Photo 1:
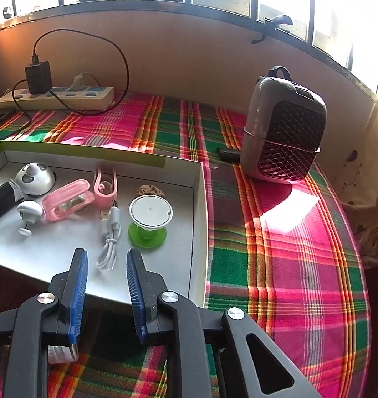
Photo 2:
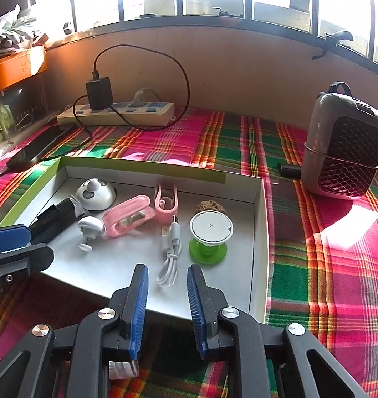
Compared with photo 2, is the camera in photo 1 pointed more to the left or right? right
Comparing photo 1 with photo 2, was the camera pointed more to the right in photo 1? yes
